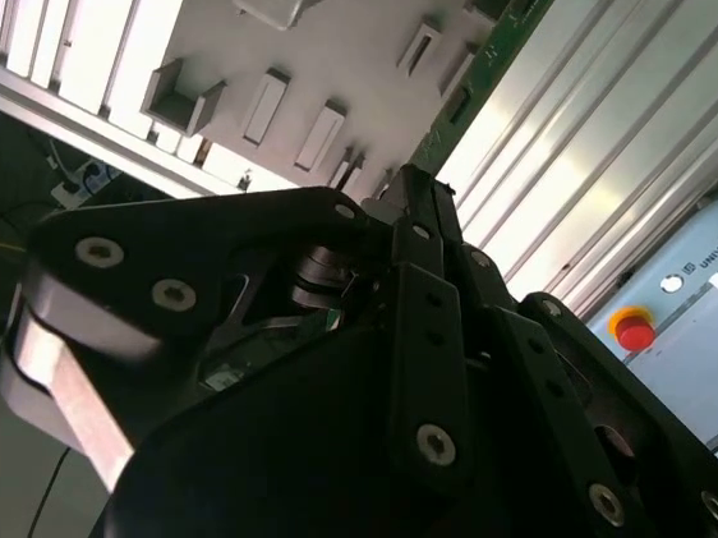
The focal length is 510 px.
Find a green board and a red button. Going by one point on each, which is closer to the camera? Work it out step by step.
Green board: at (445, 134), depth ≈ 17.4 cm
Red button: at (635, 332), depth ≈ 41.2 cm
Comparison: 17.4 < 41.2
Closer to the camera: green board
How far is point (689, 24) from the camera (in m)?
0.344
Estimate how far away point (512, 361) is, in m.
0.090
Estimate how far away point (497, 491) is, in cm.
7.2
